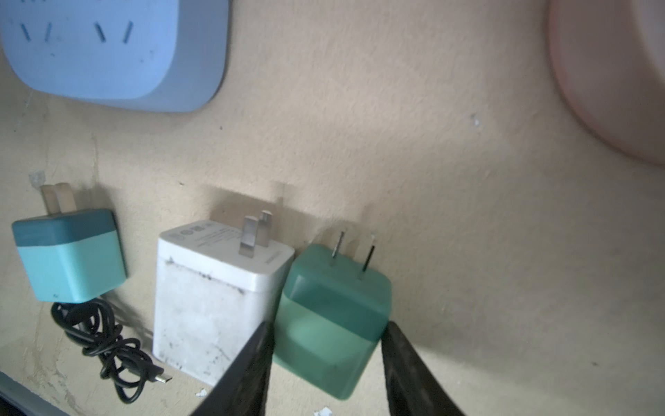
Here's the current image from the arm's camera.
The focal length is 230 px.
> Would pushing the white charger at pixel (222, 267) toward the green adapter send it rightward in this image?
Yes
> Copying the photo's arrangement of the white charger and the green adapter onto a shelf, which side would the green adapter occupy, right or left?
Right
